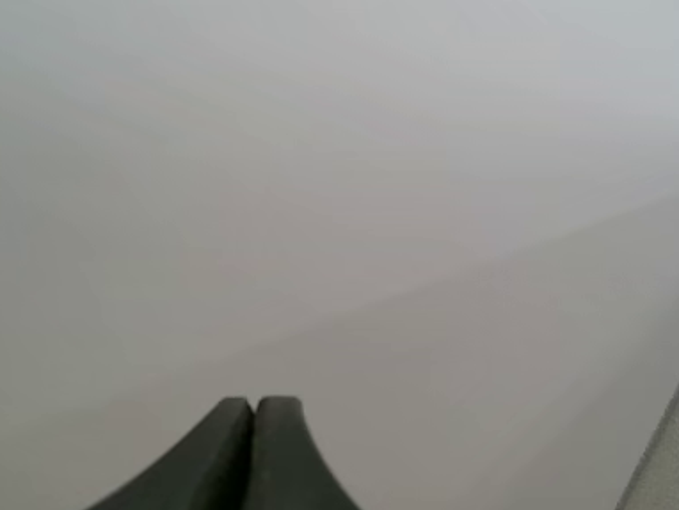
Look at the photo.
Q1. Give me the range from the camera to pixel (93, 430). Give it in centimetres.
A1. 51.8 cm

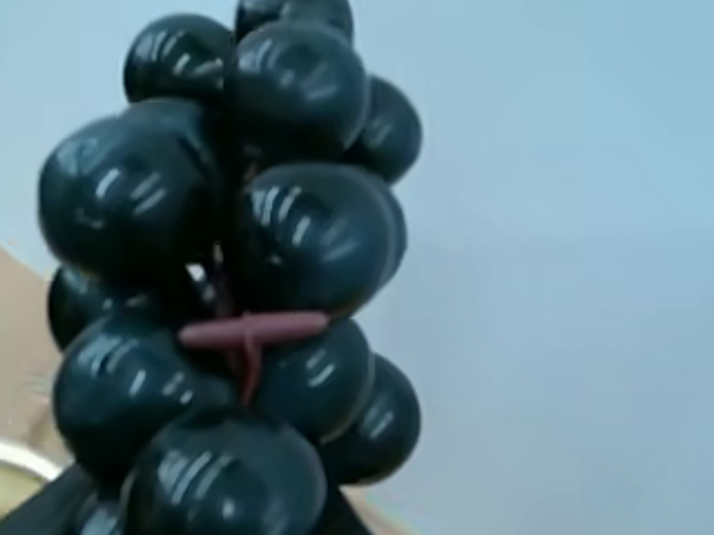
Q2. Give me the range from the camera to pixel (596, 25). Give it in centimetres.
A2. 27.8 cm

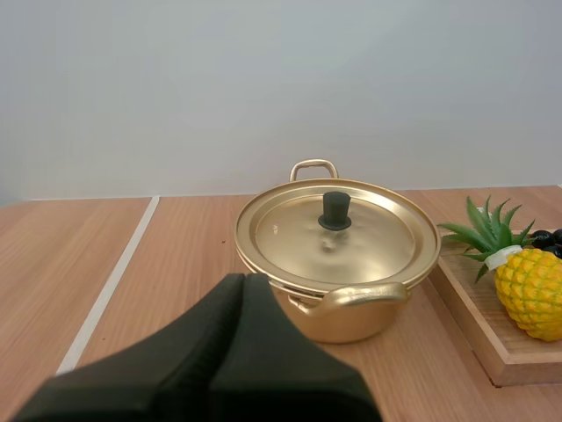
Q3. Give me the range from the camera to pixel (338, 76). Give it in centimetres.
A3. 42.3 cm

